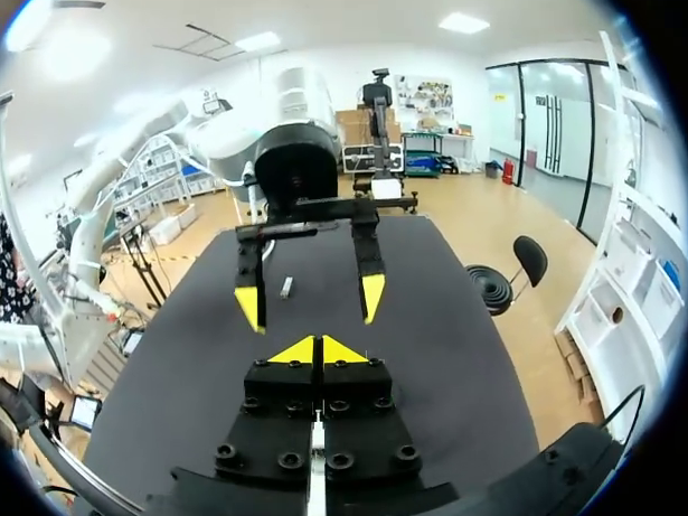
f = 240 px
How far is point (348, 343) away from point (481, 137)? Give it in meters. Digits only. 4.81
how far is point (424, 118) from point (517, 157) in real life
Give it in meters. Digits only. 1.86
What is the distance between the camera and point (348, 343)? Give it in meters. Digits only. 0.35
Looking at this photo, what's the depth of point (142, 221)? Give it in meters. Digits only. 1.06
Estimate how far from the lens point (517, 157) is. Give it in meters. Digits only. 3.10
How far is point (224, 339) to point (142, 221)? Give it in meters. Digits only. 1.30
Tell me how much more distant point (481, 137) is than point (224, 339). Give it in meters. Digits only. 3.18
